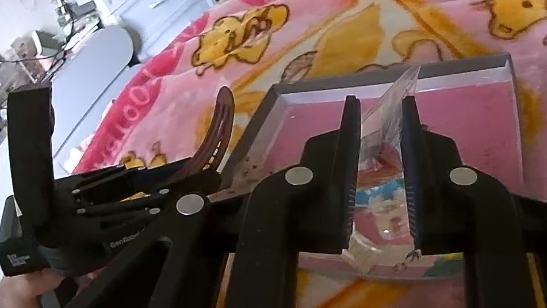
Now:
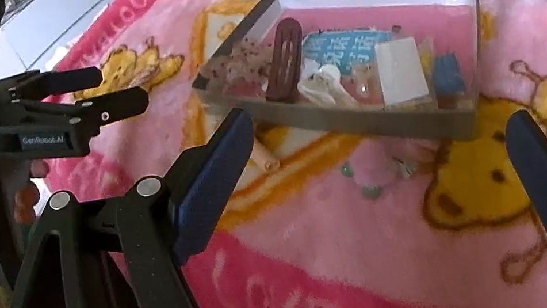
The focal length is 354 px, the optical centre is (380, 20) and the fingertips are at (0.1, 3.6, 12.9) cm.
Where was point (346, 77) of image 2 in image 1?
[366, 209]
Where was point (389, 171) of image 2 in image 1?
out of view
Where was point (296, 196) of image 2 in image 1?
out of view
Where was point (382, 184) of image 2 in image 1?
out of view
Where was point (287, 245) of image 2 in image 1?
out of view
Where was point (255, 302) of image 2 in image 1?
out of view
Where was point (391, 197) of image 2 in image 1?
out of view
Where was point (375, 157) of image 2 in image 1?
out of view
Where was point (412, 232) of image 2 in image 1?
out of view
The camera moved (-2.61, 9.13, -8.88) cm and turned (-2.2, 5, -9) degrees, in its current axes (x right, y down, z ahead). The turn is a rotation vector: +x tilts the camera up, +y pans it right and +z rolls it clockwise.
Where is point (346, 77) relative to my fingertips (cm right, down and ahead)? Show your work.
In image 1: (366, 209)
Lens distortion: too large to triangulate
Depth ≈ 38.8 cm
Right of the camera = (x − centre x) × depth ÷ focal length = (346 − 380) × 38.8 ÷ 354 = -3.7 cm
Down from the camera = (y − centre y) × depth ÷ focal length = (77 − 20) × 38.8 ÷ 354 = 6.2 cm
From the fingertips = (right, down, depth) − fingertips = (-3.7, 6.2, 38.8) − (0.1, 3.6, 12.9) = (-3.8, 2.6, 25.9) cm
Is that point where the fingertips would close? no
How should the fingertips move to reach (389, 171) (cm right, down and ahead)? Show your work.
In image 1: out of view, so can't triangulate
Depth ≈ 27.3 cm
Right of the camera ≈ 0.8 cm
Down from the camera ≈ 12.5 cm
From the fingertips = (right, down, depth) − fingertips = (0.8, 12.5, 27.3) − (0.1, 3.6, 12.9) = (0.7, 8.9, 14.4) cm
Is that point where the fingertips would close? no
